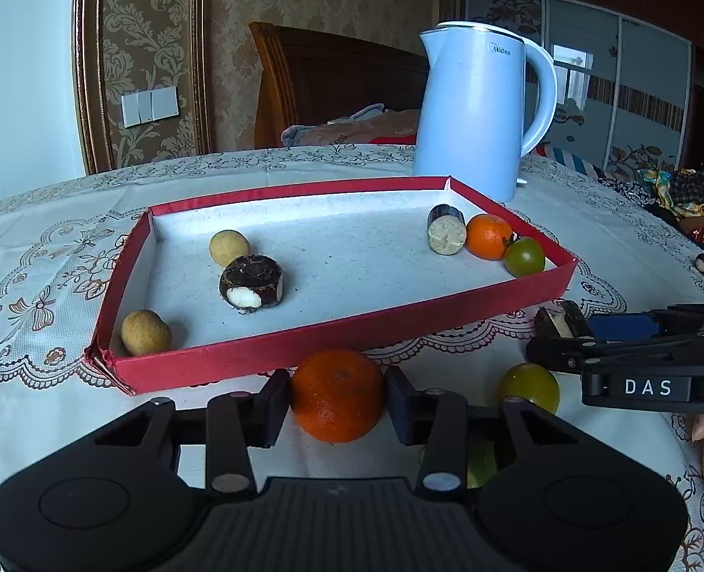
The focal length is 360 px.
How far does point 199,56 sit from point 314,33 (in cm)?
57.8

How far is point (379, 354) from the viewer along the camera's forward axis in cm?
20.0

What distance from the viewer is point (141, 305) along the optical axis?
0.709ft

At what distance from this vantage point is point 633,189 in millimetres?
1007

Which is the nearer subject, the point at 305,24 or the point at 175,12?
the point at 175,12

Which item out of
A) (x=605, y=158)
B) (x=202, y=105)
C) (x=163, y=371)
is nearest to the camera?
(x=163, y=371)

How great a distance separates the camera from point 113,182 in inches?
18.76

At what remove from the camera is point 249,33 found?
3.285 feet

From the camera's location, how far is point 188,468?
12.9cm

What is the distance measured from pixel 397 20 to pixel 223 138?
1.477m

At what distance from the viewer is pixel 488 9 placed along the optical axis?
260.2 centimetres

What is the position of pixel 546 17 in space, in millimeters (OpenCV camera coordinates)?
(1882, -2553, 2330)

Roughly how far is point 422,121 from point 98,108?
30.67 inches

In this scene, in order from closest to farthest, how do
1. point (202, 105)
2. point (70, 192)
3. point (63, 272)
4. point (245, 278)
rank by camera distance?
1. point (245, 278)
2. point (63, 272)
3. point (70, 192)
4. point (202, 105)

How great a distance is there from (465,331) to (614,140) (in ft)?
11.845

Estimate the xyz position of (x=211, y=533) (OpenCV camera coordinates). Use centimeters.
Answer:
(-2.2, 3.9, 4.4)

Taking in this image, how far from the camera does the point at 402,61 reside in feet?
5.977

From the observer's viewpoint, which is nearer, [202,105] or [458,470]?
[458,470]

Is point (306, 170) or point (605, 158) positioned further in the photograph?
point (605, 158)

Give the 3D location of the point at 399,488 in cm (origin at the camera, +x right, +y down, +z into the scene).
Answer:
(0.9, 3.7, 5.8)

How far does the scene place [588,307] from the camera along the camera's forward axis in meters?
0.248

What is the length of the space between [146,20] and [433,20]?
231.6 cm
